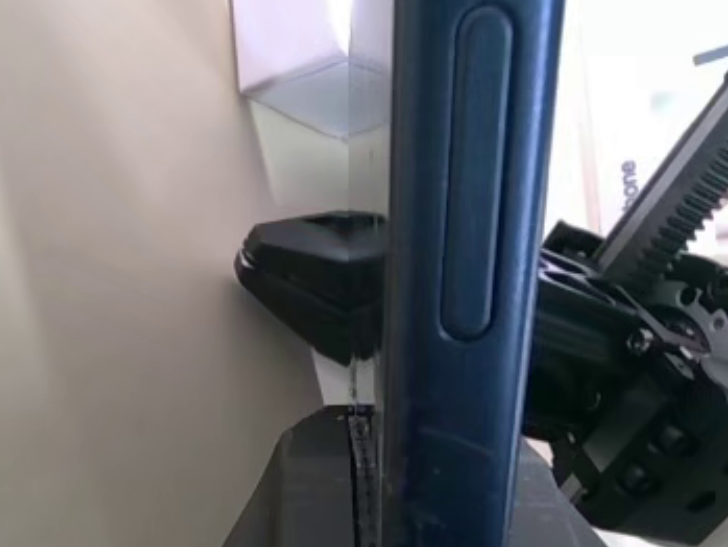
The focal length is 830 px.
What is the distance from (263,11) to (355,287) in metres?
0.066

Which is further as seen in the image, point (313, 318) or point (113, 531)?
point (313, 318)

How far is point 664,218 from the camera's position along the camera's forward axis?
15.7 cm

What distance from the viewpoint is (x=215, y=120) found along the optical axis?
14.0cm

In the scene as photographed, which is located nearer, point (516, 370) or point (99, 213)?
point (516, 370)

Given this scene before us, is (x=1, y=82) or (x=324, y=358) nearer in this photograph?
(x=1, y=82)

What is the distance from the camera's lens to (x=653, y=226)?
158 mm

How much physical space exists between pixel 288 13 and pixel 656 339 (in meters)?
0.087

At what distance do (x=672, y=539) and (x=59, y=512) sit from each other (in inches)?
4.46

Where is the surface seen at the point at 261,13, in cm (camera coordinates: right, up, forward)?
(-1.8, 4.6, 15.0)

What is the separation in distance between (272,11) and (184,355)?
0.217 ft

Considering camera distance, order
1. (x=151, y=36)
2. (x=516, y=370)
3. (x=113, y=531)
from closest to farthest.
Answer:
(x=516, y=370) → (x=113, y=531) → (x=151, y=36)

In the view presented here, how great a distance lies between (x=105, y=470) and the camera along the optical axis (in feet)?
0.336

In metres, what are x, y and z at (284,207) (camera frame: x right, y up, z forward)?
(-0.015, 0.012, 0.155)

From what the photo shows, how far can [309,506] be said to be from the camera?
0.224 ft

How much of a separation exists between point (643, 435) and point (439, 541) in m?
0.104

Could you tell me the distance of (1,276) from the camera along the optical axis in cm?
9.6

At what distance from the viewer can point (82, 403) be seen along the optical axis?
4.01 inches

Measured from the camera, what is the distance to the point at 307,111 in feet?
0.531

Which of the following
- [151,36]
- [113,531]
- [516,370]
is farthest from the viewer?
[151,36]

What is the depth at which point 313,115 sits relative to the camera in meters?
0.164

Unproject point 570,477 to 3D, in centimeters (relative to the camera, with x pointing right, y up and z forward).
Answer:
(4.0, -4.0, 15.9)

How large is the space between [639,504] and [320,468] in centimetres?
9.8
